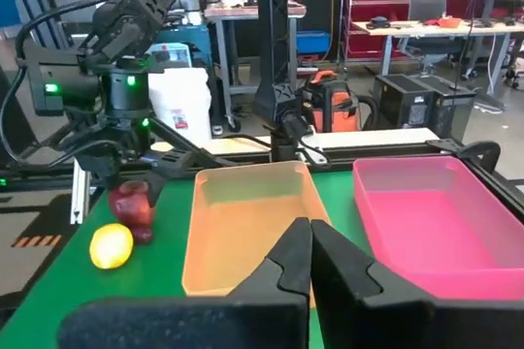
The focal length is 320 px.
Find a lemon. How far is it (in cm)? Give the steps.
Position in the image: (112, 238)
Edge pixels: (111, 224), (111, 268)
Size in the image = 268 - 224 = 44 px
Physical size ≈ 5.9 cm
Depth = focal length * physical size / size in the image = 320 * 5.9 / 44 = 42.9 cm
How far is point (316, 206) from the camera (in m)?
0.47
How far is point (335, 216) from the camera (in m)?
0.53
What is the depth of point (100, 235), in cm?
42.9
